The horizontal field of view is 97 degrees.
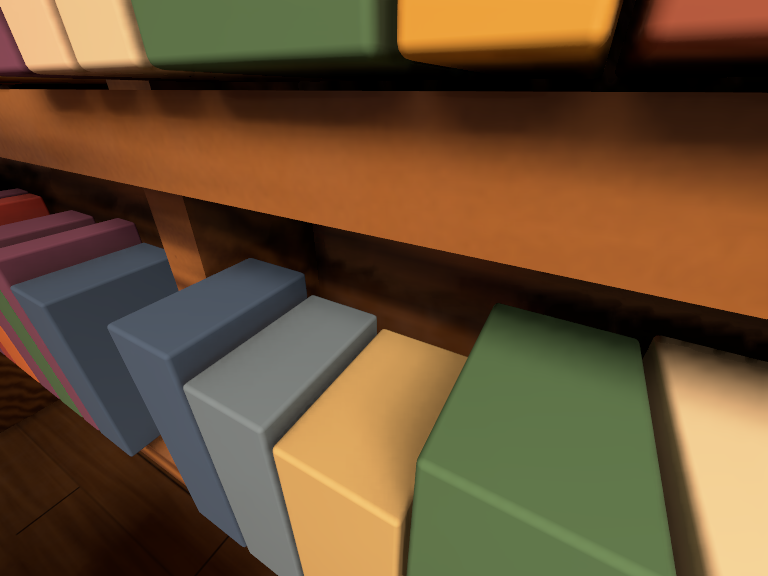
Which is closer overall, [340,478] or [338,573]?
[340,478]

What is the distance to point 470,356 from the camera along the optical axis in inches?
6.46

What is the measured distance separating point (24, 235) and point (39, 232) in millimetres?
13

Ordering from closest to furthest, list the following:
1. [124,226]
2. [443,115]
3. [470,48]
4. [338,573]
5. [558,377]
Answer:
[470,48] < [443,115] < [558,377] < [338,573] < [124,226]

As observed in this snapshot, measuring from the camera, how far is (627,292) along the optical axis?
26.1 cm

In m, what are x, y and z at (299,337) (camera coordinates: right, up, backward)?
(-0.059, -0.035, -0.237)

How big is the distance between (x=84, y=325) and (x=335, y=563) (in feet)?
0.963

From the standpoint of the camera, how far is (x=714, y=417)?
0.127 meters

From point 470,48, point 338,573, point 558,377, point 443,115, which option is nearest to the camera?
point 470,48

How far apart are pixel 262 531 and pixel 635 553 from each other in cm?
24.5

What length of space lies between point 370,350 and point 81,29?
0.202 m

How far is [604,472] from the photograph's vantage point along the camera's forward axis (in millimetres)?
114

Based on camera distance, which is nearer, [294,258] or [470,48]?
[470,48]

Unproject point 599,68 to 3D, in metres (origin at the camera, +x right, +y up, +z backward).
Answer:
(0.061, 0.062, -0.096)

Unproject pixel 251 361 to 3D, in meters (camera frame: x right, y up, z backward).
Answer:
(-0.084, -0.047, -0.215)

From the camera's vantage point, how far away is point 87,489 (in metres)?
0.975

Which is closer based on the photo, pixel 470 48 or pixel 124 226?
pixel 470 48

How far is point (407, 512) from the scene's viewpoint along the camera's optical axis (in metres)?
0.150

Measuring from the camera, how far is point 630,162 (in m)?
0.069

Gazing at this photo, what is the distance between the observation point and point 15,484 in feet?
3.235

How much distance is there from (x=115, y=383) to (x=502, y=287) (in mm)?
393

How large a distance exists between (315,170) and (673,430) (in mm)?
158

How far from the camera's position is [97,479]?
39.37 inches
